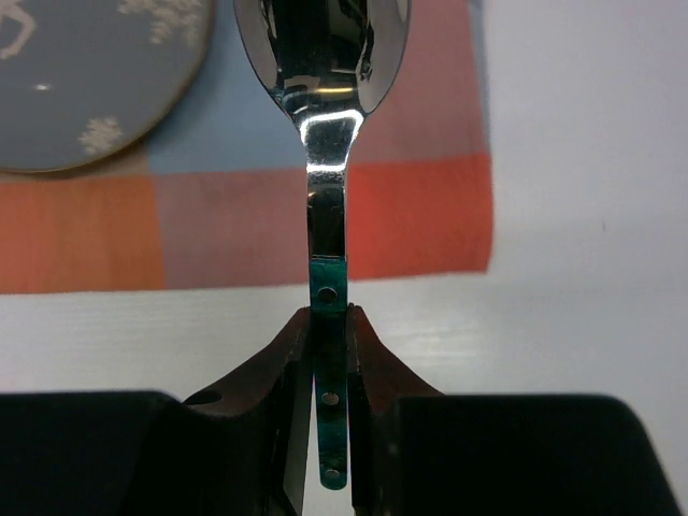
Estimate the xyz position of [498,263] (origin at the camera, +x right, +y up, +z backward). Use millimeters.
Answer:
(98, -2, -274)

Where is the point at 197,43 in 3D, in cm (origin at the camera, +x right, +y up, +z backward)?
(-8.4, 12.4, -23.9)

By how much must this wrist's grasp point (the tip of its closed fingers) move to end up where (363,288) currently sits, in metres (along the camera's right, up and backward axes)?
(0.017, 0.002, -0.121)

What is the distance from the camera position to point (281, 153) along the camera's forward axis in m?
0.26

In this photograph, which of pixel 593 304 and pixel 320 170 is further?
pixel 593 304

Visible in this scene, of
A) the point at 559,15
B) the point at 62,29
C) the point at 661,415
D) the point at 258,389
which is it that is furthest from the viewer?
the point at 661,415

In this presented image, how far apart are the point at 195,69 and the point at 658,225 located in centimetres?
30.9

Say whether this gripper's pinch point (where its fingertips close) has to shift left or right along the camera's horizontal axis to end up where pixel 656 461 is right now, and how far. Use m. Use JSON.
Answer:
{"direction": "right", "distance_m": 0.028}

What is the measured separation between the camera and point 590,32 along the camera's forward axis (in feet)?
0.87

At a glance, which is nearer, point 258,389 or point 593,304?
point 258,389

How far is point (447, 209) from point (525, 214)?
0.05 m

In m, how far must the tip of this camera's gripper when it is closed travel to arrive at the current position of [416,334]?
0.14

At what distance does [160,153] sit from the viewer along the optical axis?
0.26 meters

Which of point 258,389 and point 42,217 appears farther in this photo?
point 42,217

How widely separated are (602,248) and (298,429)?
0.26 m

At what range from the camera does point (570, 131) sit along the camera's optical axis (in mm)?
270

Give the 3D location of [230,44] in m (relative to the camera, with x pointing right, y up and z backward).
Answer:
(-0.069, 0.129, -0.251)

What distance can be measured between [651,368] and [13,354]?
417mm

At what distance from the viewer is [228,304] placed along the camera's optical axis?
10.47 inches

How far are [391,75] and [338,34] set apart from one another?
1.7cm

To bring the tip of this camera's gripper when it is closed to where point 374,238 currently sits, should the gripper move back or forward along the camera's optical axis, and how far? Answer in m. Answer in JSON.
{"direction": "forward", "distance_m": 0.117}

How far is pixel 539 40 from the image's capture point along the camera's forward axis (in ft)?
0.86

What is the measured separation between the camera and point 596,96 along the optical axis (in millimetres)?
269

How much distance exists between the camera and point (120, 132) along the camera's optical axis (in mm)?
241

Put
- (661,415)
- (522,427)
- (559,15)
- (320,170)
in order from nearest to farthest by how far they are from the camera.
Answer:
(522,427) → (320,170) → (559,15) → (661,415)

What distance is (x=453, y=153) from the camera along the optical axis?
0.26 m

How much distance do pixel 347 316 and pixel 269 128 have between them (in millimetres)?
167
